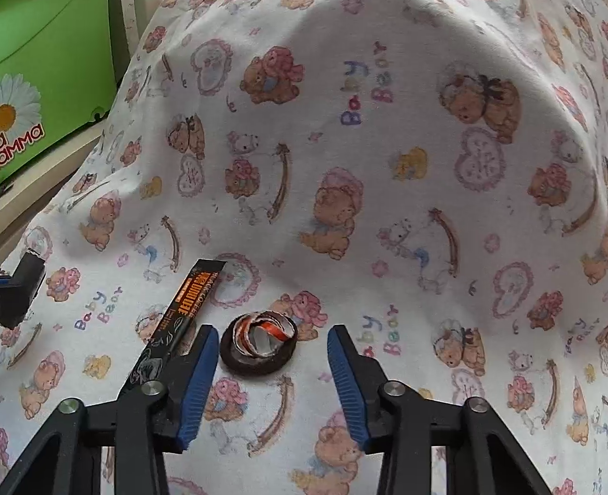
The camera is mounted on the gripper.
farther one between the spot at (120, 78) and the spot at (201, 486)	the spot at (120, 78)
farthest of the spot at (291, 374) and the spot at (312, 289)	the spot at (312, 289)
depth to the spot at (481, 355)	0.14 meters
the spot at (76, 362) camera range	0.12 meters
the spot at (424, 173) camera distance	0.12 meters
